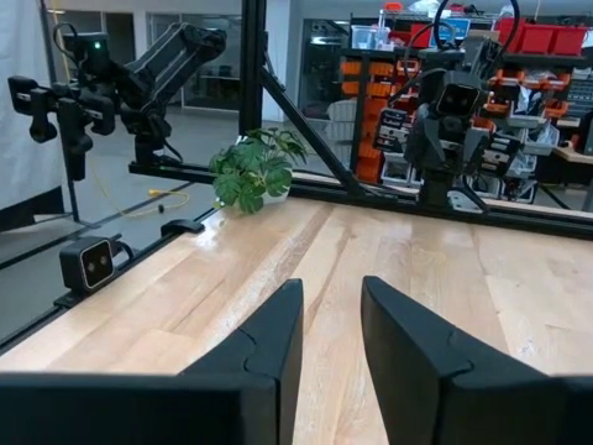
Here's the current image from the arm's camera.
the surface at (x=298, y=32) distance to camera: 5120 mm.
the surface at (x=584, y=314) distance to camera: 466 mm.
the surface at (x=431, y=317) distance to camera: 80 mm.
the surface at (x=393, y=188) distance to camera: 853 mm.
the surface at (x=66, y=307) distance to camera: 422 mm.
